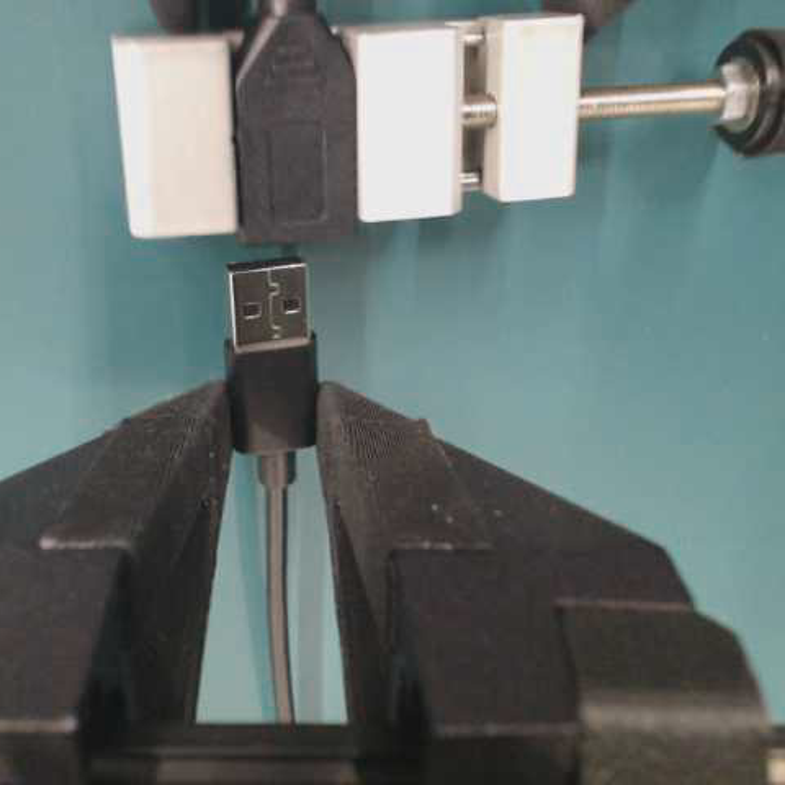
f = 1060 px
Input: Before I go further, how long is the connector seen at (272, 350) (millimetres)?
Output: 29 mm
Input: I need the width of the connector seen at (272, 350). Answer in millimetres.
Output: 13 mm
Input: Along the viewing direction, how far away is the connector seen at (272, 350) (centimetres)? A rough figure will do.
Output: 15 cm
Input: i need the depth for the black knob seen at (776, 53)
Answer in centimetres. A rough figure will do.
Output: 16 cm
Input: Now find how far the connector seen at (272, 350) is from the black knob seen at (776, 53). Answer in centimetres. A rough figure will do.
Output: 9 cm
